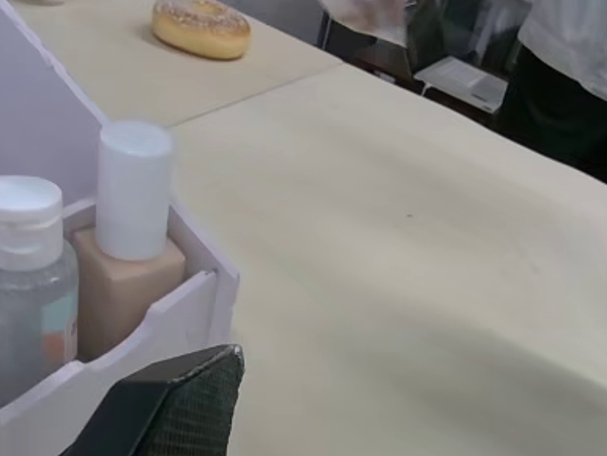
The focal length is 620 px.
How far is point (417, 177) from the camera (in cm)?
52.7
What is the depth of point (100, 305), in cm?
21.9
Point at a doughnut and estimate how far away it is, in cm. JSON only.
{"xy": [201, 29], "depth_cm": 56.4}
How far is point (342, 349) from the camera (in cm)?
33.2
